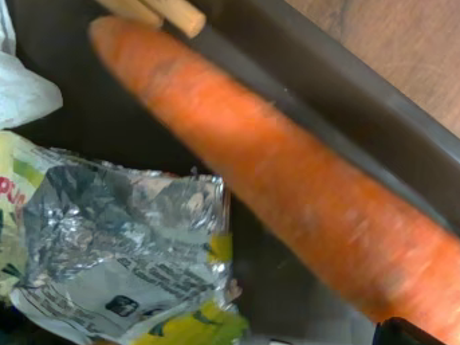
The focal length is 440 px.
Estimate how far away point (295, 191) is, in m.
0.10
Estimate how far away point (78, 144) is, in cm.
13.4
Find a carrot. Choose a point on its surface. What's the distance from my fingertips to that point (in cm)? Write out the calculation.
Where the fingertips would meet: pixel (210, 343), depth ≈ 9.5 cm
Carrot: pixel (407, 273), depth ≈ 9.2 cm
Ahead = object depth - fingertip depth = 9.2 - 9.5 = -0.3 cm
Right of the fingertips ≈ 4.2 cm
Down from the fingertips ≈ -1.6 cm
Total distance = sqrt(ahead^2 + right^2 + down^2) = sqrt((-0.3)^2 + 4.2^2 + (-1.6)^2) = 4.5 cm
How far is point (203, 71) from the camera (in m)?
0.10
